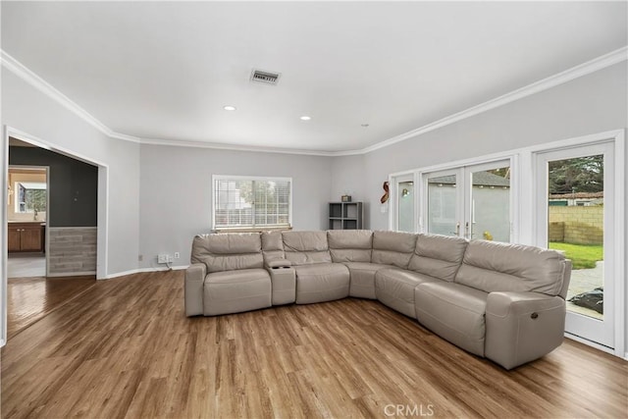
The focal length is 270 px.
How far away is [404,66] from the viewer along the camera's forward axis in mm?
2641

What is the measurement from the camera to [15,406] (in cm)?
180

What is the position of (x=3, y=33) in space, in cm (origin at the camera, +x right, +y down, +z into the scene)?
(-244, -138, 216)

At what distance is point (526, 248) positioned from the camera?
2.74 metres

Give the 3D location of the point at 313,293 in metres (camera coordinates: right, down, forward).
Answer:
(-0.01, 1.16, 3.77)

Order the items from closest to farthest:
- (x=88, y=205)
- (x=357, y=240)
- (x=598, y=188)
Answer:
(x=598, y=188) → (x=357, y=240) → (x=88, y=205)

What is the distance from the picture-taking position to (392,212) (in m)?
5.53

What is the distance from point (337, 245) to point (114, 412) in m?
3.31

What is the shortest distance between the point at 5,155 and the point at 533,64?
16.5ft

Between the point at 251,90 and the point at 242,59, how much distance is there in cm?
67

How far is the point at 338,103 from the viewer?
362cm

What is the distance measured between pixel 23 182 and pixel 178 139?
6109 mm

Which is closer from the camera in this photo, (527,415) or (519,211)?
(527,415)

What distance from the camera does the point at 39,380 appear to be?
2080 mm

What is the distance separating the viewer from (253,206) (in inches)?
248

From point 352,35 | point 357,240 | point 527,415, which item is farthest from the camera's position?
point 357,240

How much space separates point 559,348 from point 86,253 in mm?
7282

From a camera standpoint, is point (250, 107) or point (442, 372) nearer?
point (442, 372)

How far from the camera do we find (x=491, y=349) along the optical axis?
2.32 meters

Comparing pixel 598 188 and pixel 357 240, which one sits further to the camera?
pixel 357 240

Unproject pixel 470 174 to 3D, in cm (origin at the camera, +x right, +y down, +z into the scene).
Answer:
(227, -51, 399)

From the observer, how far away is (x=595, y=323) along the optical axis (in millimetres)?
2637

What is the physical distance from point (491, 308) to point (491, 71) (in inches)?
89.4
